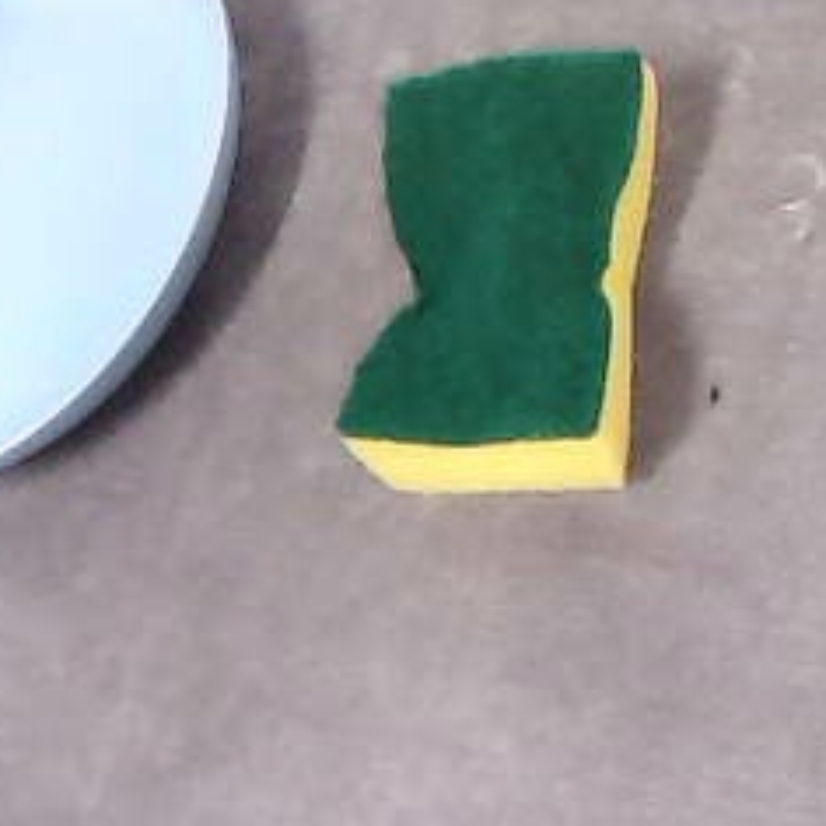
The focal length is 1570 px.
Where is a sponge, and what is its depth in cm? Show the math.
Location: (491, 386)
Endpoints: (479, 492), (517, 56)
Size in pixels = √((517 - 479)² + (492 - 56)²) = 438 px
Real size ≈ 10.3 cm
Depth = focal length · real size / size in pixels = 1570 · 10.3 / 438 = 36.9 cm
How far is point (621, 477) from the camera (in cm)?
36.0
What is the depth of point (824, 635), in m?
0.34
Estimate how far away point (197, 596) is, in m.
0.41
